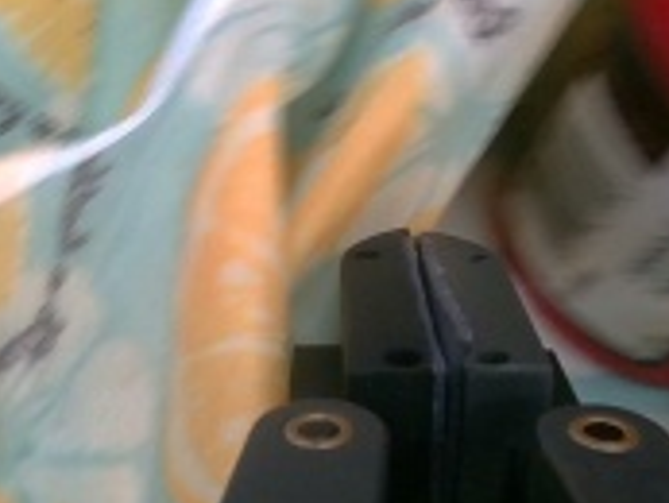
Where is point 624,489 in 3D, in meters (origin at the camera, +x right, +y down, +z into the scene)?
(0.024, 0.019, 0.066)

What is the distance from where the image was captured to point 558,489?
6.8 cm

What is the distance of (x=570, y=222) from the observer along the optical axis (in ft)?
0.43

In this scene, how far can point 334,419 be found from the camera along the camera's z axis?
78 mm

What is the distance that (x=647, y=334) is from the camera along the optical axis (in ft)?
0.44

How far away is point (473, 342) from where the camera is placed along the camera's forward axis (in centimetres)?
8.6

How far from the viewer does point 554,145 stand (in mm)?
130

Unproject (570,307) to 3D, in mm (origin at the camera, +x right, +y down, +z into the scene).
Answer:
(40, 10, 141)

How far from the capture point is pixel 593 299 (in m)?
0.14

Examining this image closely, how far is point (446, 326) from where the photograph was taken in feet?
0.30

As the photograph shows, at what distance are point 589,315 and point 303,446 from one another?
3.16 inches

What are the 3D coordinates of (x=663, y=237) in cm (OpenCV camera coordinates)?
(4.6, -0.2, 11.6)

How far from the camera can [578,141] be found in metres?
0.12
